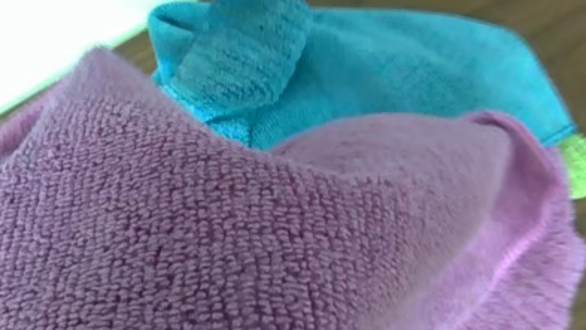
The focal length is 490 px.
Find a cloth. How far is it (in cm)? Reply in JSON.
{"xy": [276, 66], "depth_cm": 23.8}
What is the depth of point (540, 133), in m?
0.235
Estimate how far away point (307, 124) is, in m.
0.241
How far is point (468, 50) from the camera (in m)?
0.255
